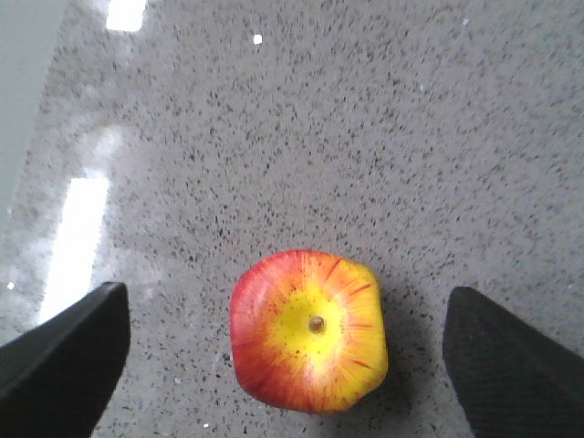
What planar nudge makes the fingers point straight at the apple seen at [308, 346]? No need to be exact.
You'd go 1 centimetre to the right and 4 centimetres down.

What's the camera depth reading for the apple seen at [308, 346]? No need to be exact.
Estimated at 17 centimetres.

